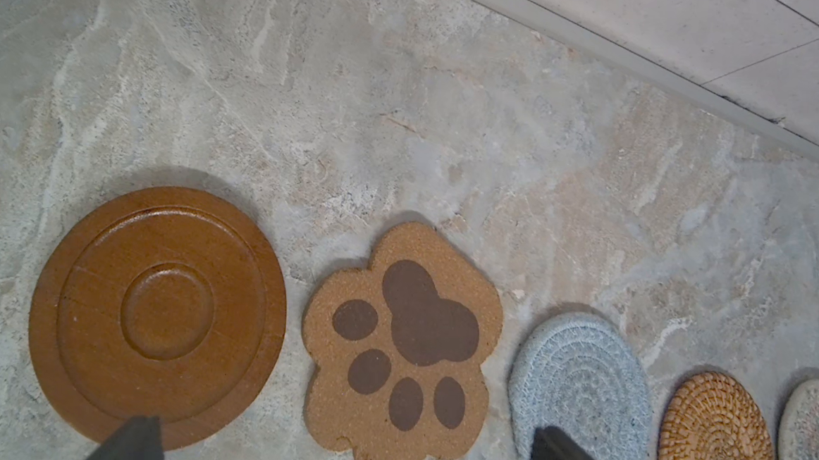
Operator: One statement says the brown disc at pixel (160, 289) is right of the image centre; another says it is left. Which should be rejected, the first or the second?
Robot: the first
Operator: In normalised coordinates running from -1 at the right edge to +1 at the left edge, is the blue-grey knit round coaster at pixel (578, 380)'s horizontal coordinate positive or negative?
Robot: negative
